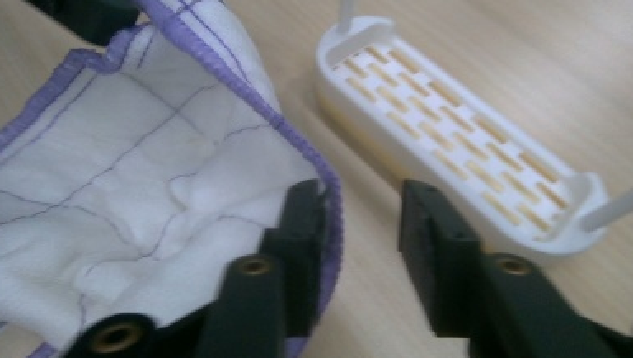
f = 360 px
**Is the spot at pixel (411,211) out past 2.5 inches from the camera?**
yes

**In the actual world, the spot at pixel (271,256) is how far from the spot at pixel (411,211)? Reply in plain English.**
The segment joining the spot at pixel (271,256) and the spot at pixel (411,211) has a length of 1.8 inches.

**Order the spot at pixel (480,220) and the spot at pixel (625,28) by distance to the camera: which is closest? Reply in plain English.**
Comparing how far the spot at pixel (480,220) and the spot at pixel (625,28) are from the camera, the nearer is the spot at pixel (480,220).

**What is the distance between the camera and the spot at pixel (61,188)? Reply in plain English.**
The distance between the camera and the spot at pixel (61,188) comes out to 6.2 inches.

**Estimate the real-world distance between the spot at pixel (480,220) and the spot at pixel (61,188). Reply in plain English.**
distance from the spot at pixel (480,220) to the spot at pixel (61,188) is roughly 7.2 inches

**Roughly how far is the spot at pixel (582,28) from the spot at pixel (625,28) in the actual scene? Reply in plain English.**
The spot at pixel (582,28) and the spot at pixel (625,28) are 1.4 inches apart.

